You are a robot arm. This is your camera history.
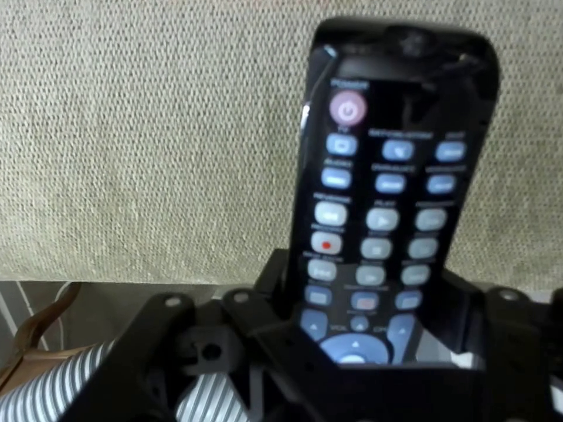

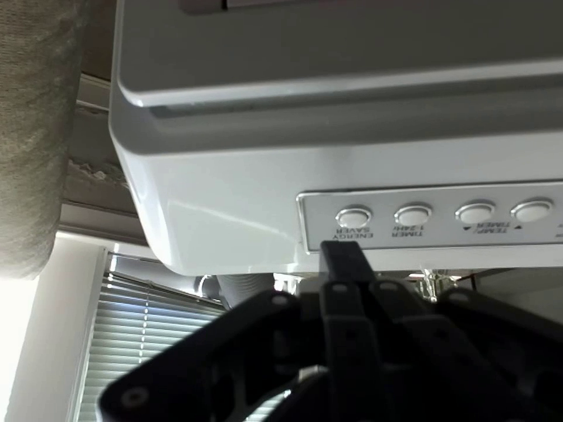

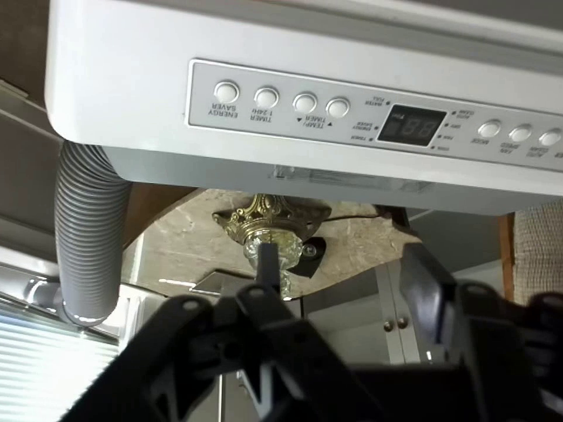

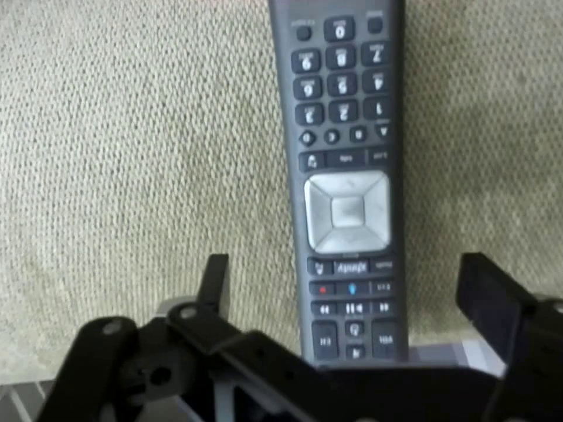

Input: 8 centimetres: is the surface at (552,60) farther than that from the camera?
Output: Yes.
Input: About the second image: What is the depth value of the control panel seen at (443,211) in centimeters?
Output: About 19.2 centimetres.
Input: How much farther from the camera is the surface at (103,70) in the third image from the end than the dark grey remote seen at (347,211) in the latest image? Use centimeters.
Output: 105.5 centimetres.
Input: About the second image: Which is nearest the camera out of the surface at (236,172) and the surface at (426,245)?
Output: The surface at (236,172).
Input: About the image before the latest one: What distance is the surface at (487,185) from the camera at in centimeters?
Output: About 35.8 centimetres.
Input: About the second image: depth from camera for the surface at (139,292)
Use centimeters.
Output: About 115.5 centimetres.
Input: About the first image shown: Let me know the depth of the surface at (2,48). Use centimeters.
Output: About 23.2 centimetres.
